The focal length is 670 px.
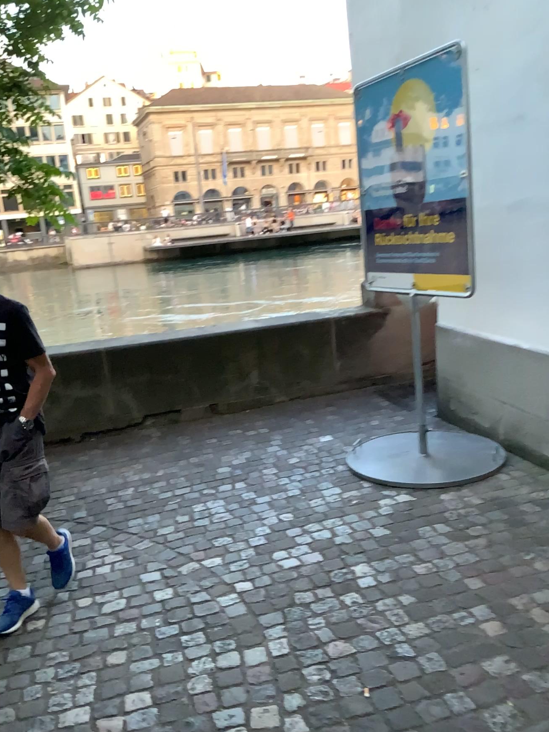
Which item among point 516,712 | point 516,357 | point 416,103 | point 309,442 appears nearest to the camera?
point 516,712

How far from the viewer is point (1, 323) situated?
101 inches

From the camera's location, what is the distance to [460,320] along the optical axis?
14.9 ft

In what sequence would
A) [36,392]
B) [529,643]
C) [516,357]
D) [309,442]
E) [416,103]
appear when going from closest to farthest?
[529,643] → [36,392] → [416,103] → [516,357] → [309,442]

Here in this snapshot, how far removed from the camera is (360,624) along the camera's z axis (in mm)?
2489

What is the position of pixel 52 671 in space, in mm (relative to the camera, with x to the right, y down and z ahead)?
(-799, 1099, 2394)

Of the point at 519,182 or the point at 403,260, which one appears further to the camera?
the point at 403,260

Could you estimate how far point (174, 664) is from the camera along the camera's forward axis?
2.36 meters

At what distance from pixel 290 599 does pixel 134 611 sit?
2.14 ft

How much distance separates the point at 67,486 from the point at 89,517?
0.63 meters

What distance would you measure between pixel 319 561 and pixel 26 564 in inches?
57.6

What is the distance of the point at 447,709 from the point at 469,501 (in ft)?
5.14

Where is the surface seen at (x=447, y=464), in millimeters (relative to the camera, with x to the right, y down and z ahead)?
(1014, 576, 3929)

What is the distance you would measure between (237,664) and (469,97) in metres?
3.39

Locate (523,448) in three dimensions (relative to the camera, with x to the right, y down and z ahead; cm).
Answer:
(147, 49, 397)

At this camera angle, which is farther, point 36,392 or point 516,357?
point 516,357

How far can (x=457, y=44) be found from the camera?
3.48 m

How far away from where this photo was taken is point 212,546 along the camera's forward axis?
10.8 feet

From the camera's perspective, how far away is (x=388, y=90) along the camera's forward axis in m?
3.93

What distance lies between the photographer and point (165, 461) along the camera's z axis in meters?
4.66

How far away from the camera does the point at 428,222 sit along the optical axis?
12.2ft

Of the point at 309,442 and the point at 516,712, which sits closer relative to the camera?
the point at 516,712

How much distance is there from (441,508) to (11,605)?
6.79ft
